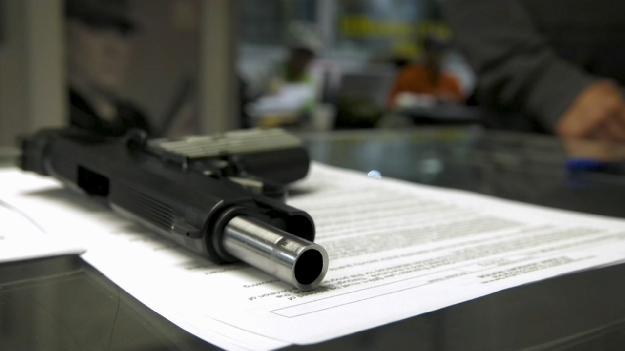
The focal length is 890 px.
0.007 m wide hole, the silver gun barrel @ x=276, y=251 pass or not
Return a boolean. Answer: False
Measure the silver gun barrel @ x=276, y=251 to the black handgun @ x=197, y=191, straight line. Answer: 4.1 cm.
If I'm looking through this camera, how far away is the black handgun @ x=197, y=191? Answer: 35.7 cm.
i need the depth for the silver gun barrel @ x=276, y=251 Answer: 34.7 cm.
